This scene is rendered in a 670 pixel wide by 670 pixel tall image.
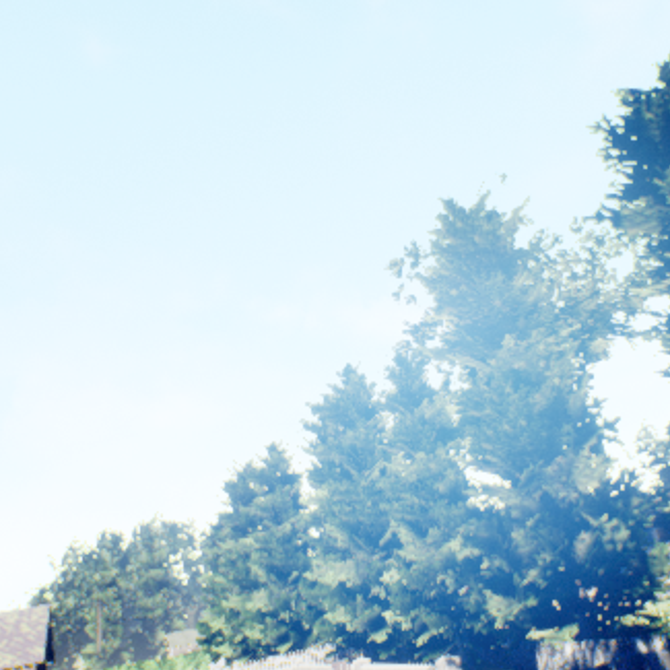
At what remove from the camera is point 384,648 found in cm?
2355

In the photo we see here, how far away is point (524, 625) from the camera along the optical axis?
50.9 ft

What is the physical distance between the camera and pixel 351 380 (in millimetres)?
27510

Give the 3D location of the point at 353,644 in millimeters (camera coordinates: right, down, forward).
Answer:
(799, 11982, 25481)

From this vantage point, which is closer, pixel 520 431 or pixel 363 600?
pixel 520 431

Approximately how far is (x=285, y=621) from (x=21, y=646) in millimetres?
28442

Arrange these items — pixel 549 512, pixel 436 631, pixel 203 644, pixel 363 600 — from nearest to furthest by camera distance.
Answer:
pixel 549 512 → pixel 436 631 → pixel 363 600 → pixel 203 644

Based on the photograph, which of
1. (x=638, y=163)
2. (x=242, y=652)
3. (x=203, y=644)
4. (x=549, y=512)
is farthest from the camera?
(x=203, y=644)

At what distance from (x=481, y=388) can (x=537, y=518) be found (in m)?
3.68

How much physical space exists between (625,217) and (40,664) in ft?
173

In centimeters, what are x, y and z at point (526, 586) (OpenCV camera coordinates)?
(469, 611, 1575)

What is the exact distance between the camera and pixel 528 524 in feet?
53.1

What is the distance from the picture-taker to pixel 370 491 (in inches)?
1007

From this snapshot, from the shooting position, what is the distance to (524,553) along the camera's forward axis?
1608 cm

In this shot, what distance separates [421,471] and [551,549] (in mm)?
7343

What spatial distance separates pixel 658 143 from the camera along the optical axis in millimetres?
13828

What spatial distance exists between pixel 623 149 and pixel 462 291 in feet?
20.6

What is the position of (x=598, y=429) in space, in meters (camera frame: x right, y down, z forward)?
(7.17, 2.57, 17.42)

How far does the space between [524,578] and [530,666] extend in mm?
3026

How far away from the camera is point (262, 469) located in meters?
37.3

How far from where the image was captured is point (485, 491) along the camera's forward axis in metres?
16.9

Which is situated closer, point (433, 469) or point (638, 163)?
point (638, 163)

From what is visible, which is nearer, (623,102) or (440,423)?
(623,102)
